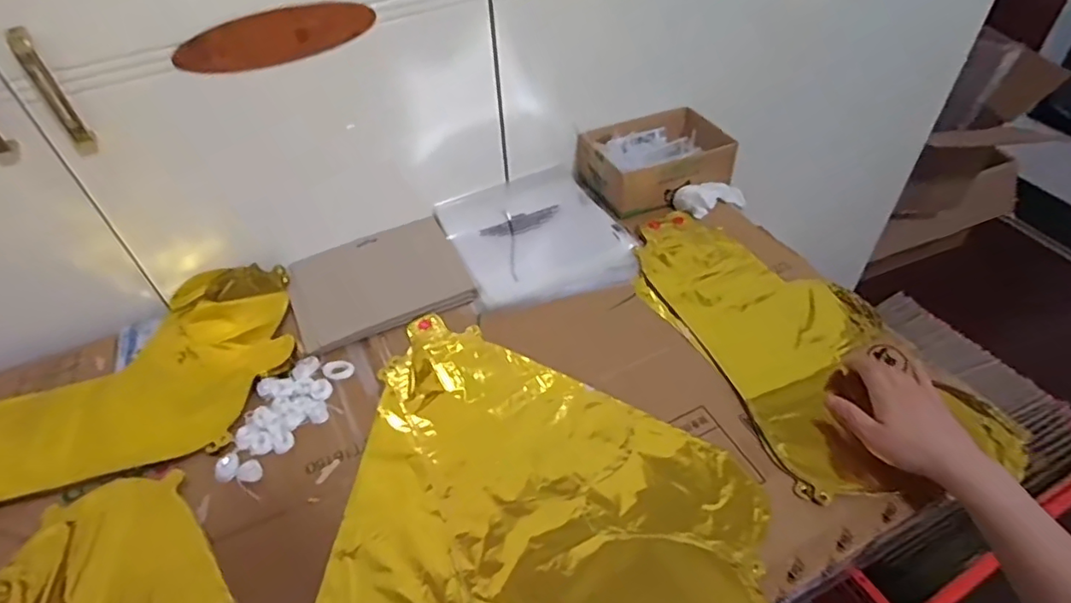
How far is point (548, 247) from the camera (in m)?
0.735
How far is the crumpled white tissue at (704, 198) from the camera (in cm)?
79.7
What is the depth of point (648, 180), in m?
0.786
